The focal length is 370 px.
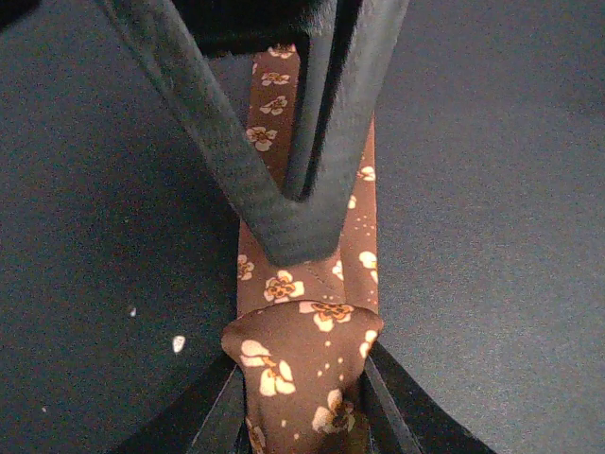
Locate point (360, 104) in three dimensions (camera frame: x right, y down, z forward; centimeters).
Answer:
(1.2, -2.6, 7.6)

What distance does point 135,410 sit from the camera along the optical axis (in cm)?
9.7

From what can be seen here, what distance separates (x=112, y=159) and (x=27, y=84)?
5.8 cm

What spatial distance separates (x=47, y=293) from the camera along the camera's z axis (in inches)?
4.37

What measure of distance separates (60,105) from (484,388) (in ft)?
0.60

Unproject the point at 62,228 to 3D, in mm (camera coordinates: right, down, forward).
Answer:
(-80, -1, 122)

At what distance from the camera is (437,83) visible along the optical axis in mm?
164

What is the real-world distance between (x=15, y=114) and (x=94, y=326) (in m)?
0.10

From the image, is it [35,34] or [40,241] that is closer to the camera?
[40,241]

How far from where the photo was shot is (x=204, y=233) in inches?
4.85

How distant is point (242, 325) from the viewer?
0.09m

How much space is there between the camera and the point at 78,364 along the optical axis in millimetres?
102

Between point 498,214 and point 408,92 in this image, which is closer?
point 498,214

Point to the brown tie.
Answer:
(307,285)

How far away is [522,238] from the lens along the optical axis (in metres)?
0.13

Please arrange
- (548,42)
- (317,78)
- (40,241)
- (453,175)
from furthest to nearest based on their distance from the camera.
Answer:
(548,42)
(453,175)
(40,241)
(317,78)

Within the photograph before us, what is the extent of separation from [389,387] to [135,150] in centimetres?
12.1

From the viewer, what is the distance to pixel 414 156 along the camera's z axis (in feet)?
0.47
